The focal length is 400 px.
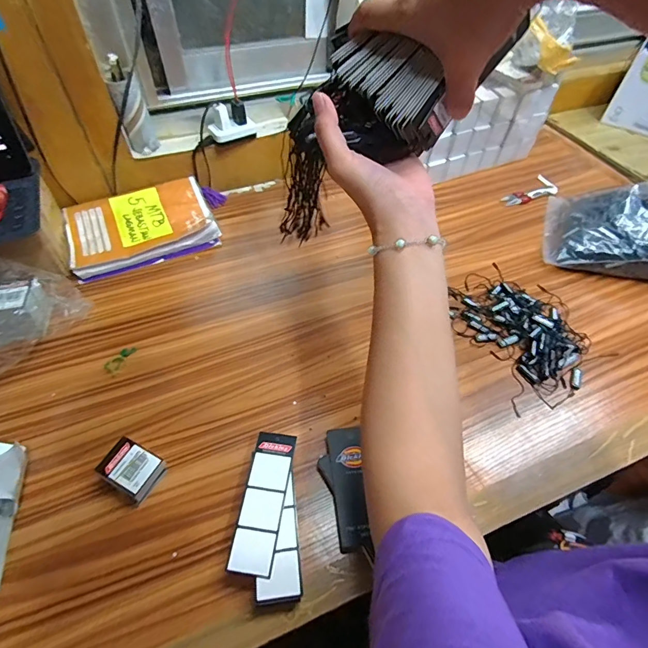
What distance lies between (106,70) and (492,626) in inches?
28.70

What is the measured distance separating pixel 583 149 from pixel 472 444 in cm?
70.8

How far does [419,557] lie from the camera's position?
225 millimetres

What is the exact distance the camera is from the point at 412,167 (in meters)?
0.314

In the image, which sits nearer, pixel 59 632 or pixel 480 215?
pixel 59 632

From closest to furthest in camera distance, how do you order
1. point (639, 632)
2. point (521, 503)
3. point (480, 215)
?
point (639, 632) → point (521, 503) → point (480, 215)

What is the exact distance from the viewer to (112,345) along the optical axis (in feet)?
1.593

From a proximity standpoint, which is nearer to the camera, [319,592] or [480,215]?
[319,592]

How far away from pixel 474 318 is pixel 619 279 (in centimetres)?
24.6

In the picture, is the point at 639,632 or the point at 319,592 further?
the point at 319,592

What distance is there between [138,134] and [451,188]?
52.0cm

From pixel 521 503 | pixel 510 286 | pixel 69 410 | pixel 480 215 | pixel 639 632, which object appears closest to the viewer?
pixel 639 632

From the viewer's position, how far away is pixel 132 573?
345 millimetres

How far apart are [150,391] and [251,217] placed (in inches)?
12.99

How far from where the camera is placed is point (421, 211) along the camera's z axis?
303 mm

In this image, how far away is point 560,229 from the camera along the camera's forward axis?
63.4 centimetres

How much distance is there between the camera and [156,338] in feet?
1.631

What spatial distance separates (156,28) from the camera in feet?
1.869

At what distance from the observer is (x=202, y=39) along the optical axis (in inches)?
24.15

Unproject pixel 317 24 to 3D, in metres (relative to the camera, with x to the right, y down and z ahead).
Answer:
(-0.011, -0.485, 0.646)

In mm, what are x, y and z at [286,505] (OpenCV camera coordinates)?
(-34, 161, 353)

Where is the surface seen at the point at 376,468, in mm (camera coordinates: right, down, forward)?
(37, 102, 283)

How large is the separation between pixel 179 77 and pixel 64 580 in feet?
2.201
